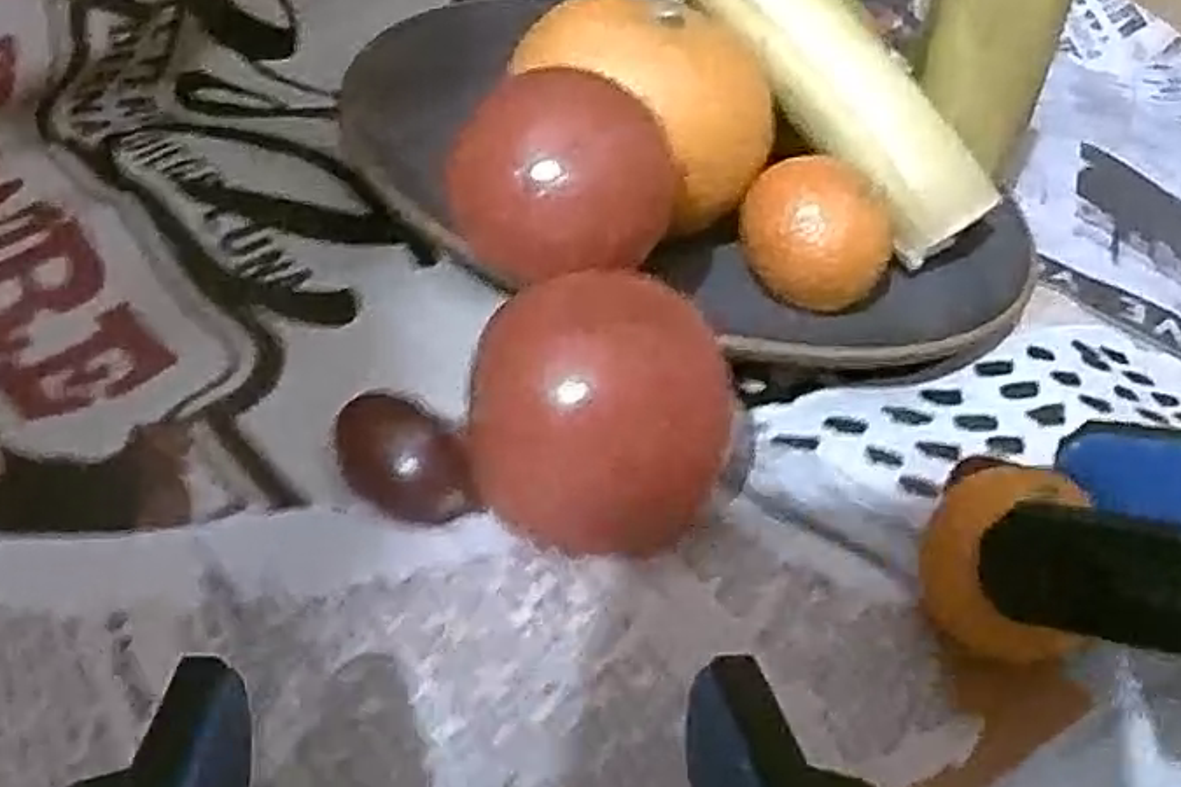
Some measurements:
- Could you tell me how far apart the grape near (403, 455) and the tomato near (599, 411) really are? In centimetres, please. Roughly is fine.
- It's about 4 centimetres.
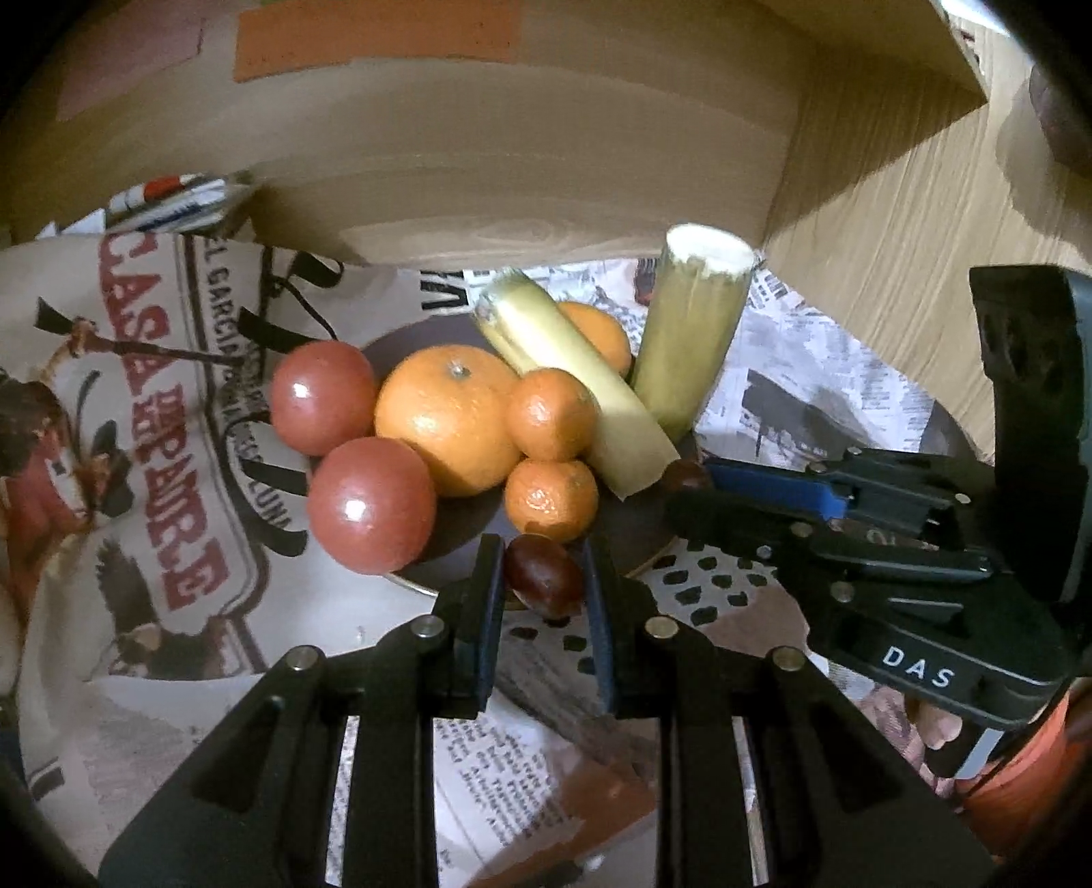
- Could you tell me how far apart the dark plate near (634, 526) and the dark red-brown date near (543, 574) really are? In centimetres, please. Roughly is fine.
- It's about 7 centimetres.
